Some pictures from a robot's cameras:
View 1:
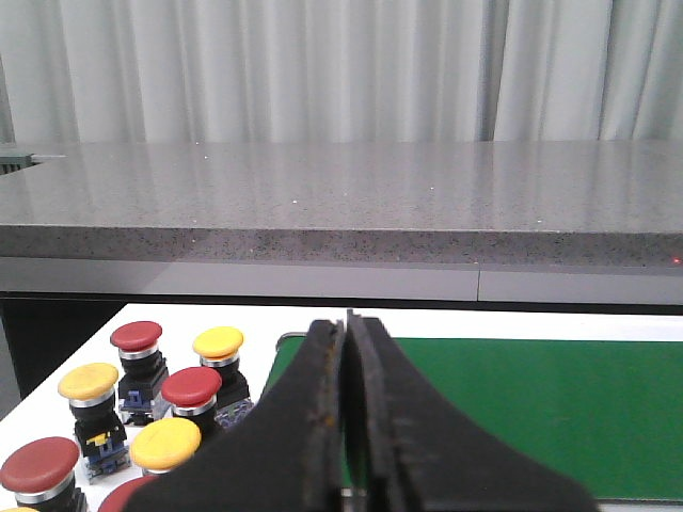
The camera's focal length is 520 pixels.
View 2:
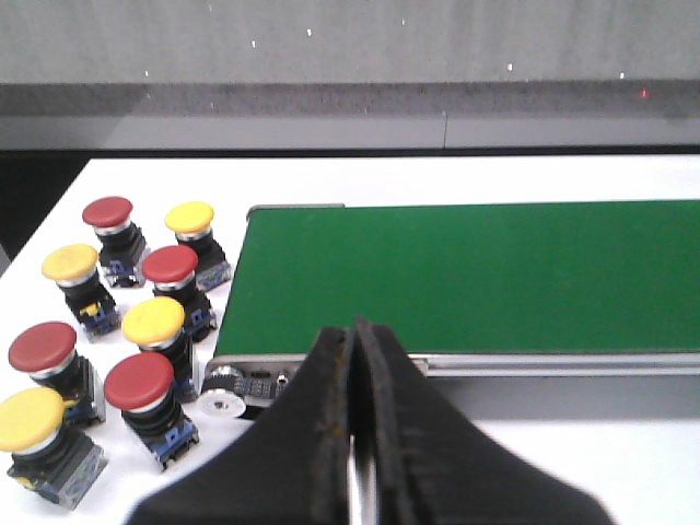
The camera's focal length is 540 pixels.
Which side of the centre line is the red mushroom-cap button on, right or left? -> left
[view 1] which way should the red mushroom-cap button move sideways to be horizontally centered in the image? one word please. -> right
